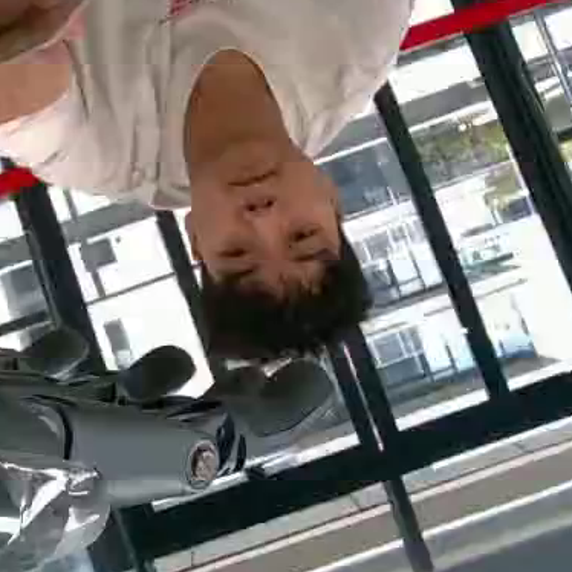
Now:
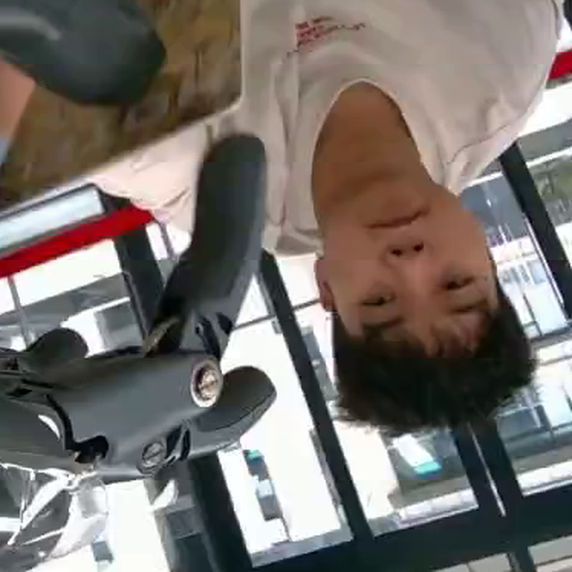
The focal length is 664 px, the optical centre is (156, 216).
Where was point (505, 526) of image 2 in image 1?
[382, 459]
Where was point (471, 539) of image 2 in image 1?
[353, 472]
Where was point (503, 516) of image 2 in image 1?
[381, 451]
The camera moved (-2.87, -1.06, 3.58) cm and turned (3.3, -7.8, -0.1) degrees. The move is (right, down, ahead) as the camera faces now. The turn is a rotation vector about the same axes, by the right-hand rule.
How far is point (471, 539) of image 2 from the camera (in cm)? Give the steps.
Match in image 1: (353, 472)
Lens distortion: small
Without the rotation = (353, 472) rotated by (-3.3, 7.8, 0.1) degrees = (462, 533)
Parallax in x = 462 - 471 = -9 px, too small to triangulate
Depth ≈ 298.6 cm
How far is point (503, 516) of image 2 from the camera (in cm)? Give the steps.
Match in image 1: (381, 451)
Lens distortion: small
Without the rotation = (381, 451) rotated by (-3.3, 7.8, 0.1) degrees = (494, 511)
Parallax in x = 494 - 503 = -9 px, too small to triangulate
Depth ≈ 297.7 cm
